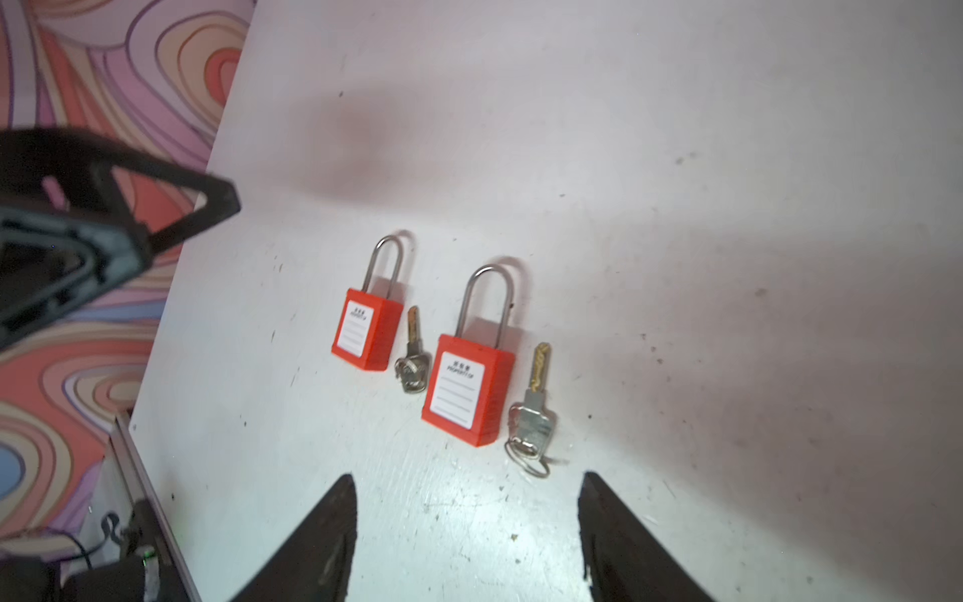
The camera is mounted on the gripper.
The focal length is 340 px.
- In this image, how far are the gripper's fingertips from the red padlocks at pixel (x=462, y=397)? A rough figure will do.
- 78 mm
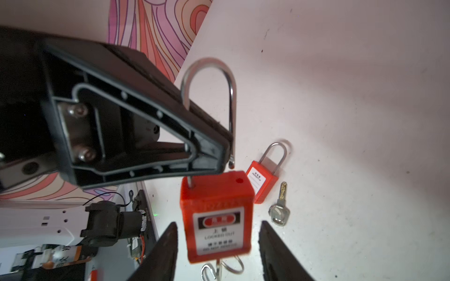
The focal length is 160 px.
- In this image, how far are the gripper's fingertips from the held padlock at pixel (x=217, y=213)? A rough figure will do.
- 17 mm
